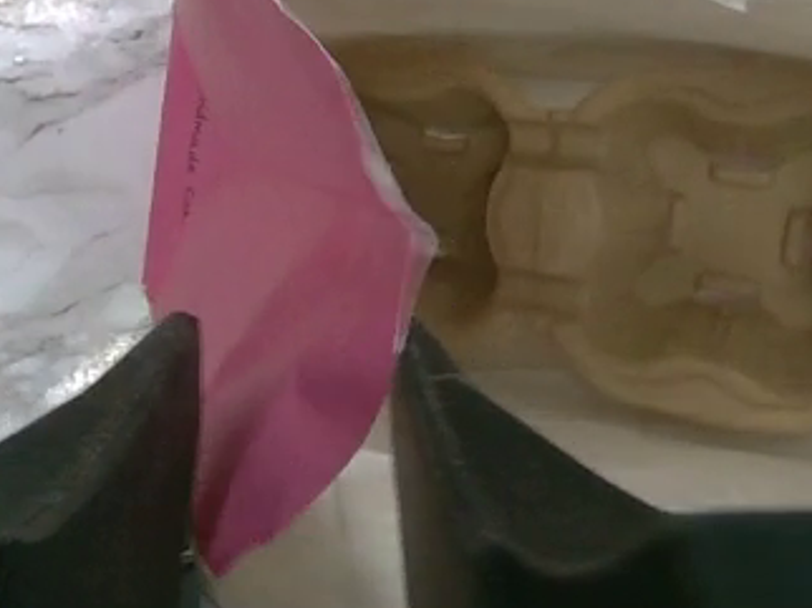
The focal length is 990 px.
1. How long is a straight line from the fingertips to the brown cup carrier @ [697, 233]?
8.0in
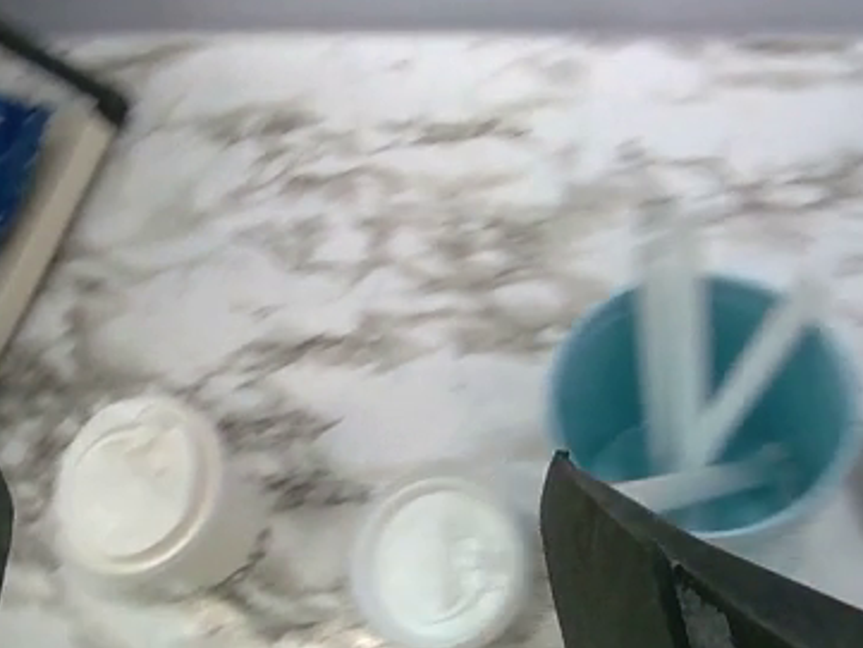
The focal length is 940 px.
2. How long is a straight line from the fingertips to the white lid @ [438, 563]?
13.6in
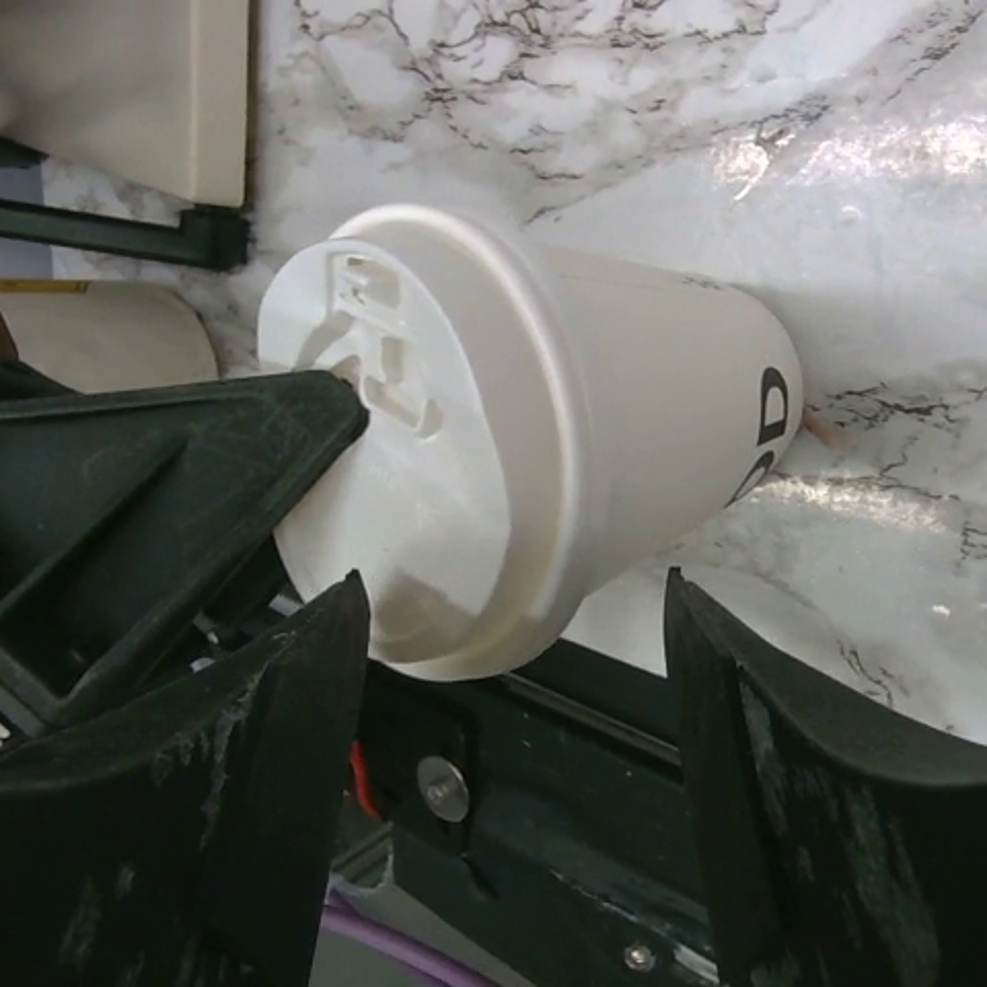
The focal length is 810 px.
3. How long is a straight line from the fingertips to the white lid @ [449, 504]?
1.0in
